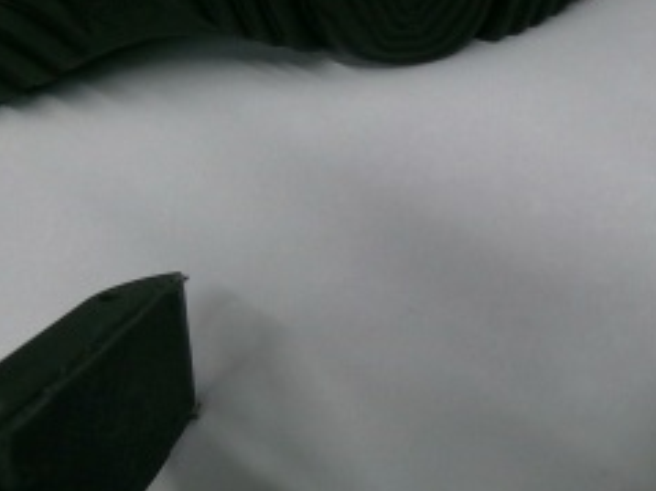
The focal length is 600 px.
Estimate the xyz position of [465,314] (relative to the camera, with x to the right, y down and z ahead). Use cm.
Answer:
(2.4, 1.2, 10.2)

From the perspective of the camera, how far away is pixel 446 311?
10.3 cm

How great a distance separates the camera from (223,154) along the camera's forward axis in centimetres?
12.6

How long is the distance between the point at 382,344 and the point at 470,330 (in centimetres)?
1.5

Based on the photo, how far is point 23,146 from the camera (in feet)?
0.44

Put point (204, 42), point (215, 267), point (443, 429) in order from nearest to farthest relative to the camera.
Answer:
point (443, 429), point (215, 267), point (204, 42)

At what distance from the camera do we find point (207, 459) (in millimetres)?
86

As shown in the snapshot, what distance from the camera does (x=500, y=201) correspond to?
11.2 cm

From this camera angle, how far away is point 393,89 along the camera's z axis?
12.8cm

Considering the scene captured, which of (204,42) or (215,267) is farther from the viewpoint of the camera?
(204,42)

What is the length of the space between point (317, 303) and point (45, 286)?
0.165 feet

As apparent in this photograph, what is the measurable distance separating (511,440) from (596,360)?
20 mm

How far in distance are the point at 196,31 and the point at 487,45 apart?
0.06m

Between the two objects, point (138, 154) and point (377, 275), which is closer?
point (377, 275)

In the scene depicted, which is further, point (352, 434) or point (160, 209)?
point (160, 209)

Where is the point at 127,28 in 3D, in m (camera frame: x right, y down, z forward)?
(-0.038, -0.042, 0.121)

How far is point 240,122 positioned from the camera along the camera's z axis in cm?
12.9

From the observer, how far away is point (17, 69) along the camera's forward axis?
126 millimetres

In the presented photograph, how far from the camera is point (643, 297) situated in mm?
99

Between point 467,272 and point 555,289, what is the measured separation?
1.6 cm

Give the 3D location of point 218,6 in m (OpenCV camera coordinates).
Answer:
(-0.020, -0.045, 0.116)

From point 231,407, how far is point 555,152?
0.253 feet

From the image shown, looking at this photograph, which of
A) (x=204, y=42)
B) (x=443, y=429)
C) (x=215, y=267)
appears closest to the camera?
(x=443, y=429)
